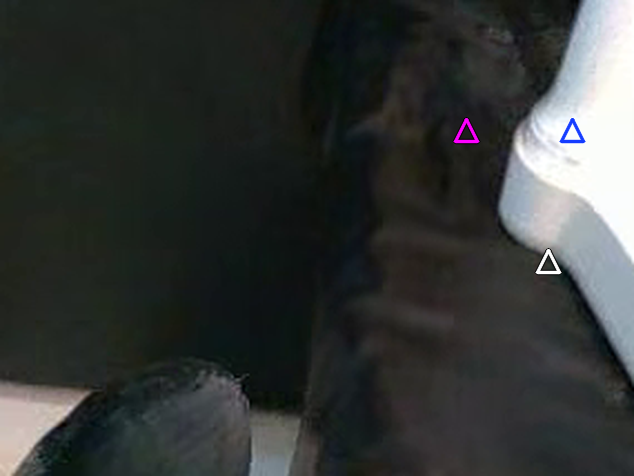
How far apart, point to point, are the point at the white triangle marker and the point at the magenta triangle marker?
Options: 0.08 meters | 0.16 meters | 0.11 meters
0.11 meters

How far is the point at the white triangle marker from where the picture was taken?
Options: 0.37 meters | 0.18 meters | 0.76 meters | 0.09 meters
0.37 meters

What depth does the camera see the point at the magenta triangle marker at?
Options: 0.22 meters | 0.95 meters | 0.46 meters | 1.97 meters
0.46 meters

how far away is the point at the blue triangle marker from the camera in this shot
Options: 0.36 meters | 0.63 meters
0.36 meters

